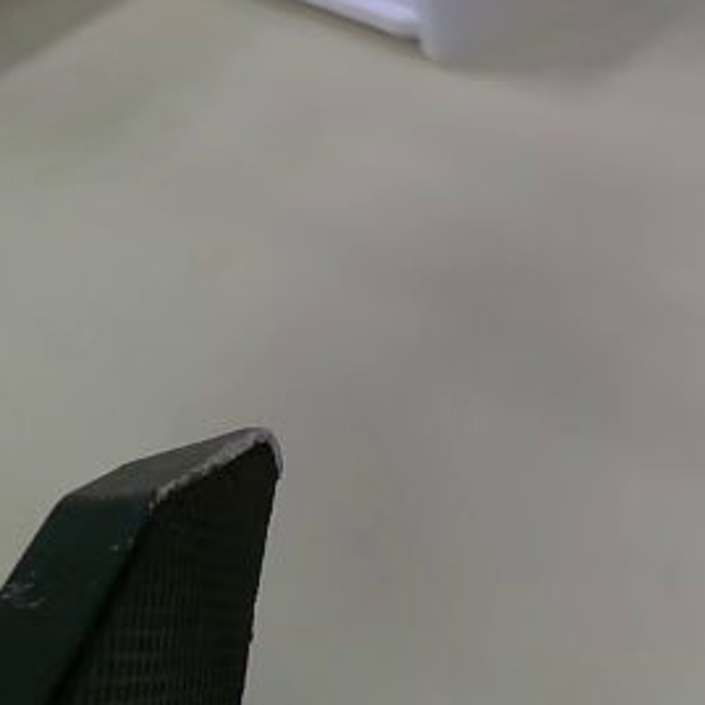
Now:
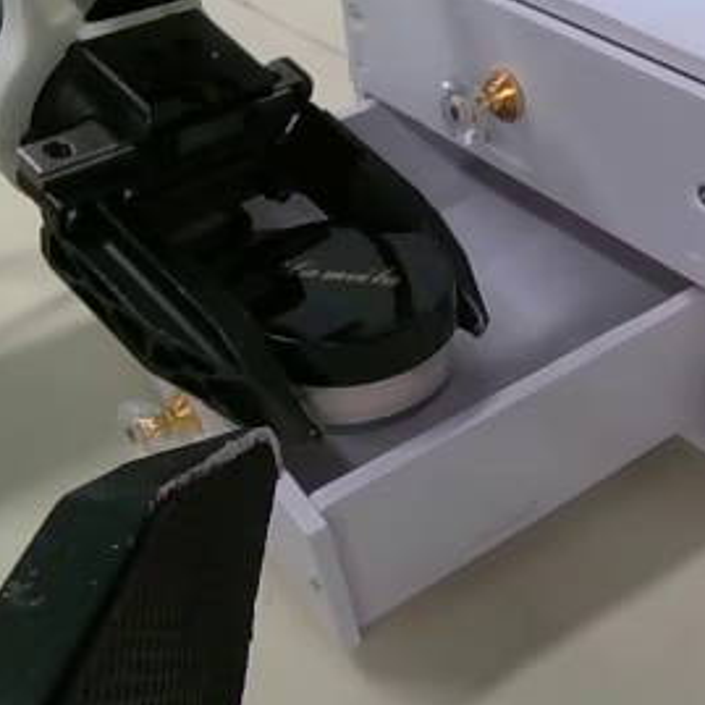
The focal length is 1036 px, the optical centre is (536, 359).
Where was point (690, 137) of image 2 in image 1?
out of view
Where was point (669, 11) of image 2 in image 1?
out of view
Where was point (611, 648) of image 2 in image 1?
[25, 88]
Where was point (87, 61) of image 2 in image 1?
out of view
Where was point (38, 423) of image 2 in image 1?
out of view
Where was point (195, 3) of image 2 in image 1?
out of view
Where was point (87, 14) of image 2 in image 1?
out of view
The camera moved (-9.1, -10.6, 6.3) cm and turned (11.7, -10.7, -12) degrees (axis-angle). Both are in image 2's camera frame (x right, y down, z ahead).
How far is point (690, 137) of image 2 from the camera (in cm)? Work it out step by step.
Same point in image 1: out of view, so can't triangulate
Estimated depth ~ 23.0 cm
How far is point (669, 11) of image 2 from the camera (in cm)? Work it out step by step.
Same point in image 1: out of view, so can't triangulate
Estimated depth ~ 23.6 cm
